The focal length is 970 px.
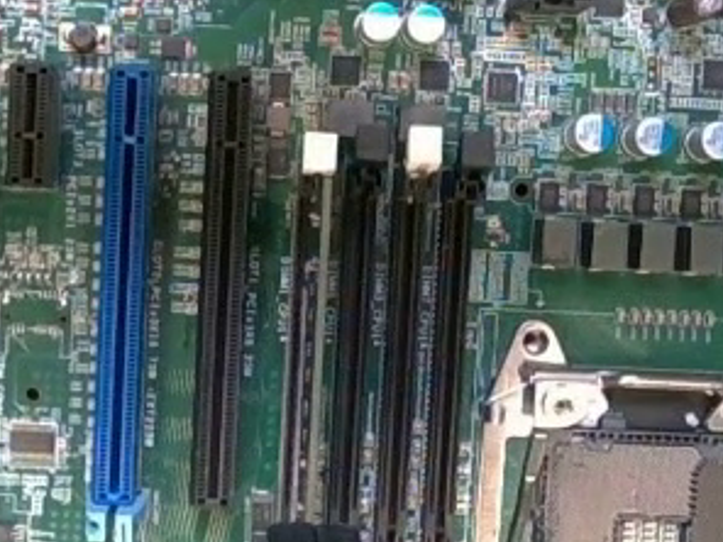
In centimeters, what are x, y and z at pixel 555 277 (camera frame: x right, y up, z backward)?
(4.1, -0.1, -21.2)

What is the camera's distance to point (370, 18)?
196 millimetres

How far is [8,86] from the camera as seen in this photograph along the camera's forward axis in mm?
190

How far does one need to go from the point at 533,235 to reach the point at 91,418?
0.102 meters

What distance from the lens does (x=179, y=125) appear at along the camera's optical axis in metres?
0.201

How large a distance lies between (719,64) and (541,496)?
0.327ft

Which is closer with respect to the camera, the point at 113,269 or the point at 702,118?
the point at 113,269

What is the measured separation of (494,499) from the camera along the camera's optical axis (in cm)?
21.2

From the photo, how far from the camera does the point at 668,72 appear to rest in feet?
0.698

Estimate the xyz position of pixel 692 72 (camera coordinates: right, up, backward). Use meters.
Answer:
(0.070, 0.042, -0.214)

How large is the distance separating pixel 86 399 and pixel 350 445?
5.7 centimetres

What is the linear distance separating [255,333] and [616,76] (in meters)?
0.094

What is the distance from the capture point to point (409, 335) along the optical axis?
0.679ft

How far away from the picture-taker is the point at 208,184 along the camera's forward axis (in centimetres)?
19.8

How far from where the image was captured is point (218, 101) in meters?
0.195

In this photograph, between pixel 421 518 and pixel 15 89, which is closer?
pixel 15 89
